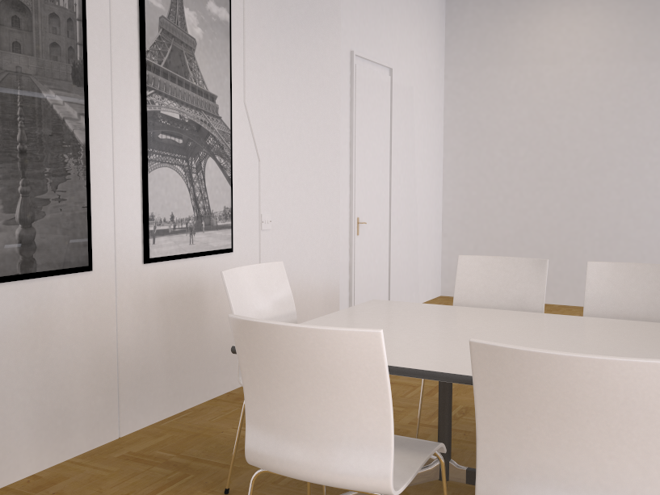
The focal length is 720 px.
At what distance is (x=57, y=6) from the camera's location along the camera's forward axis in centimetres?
322

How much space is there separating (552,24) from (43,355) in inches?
254

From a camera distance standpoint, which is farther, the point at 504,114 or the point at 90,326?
the point at 504,114

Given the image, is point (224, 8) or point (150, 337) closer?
point (150, 337)

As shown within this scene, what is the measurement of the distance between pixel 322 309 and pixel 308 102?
1.58 metres

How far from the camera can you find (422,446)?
2.23 metres

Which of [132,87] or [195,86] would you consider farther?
[195,86]

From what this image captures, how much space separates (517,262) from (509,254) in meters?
4.52

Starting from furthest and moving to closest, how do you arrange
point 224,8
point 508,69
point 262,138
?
1. point 508,69
2. point 262,138
3. point 224,8

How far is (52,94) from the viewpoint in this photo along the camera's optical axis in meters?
3.21

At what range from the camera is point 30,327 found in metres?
3.18

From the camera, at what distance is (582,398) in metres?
1.58

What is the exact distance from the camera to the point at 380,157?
6736mm

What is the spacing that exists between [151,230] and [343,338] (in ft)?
7.29

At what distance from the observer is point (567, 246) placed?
7772mm

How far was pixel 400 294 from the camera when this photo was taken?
24.2ft

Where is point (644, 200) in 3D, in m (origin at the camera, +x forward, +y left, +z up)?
(7.37, -3.27, 0.49)

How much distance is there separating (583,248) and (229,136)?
4778 mm

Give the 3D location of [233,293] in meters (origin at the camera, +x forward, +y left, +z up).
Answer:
(3.01, 0.41, -0.19)

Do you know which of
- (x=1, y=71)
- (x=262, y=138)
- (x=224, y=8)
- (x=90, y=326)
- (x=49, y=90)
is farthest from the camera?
(x=262, y=138)

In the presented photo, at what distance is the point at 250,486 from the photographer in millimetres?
2179

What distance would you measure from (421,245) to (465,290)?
4.12 meters

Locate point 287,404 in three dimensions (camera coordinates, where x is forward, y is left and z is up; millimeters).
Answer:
(2013, 120, -442)
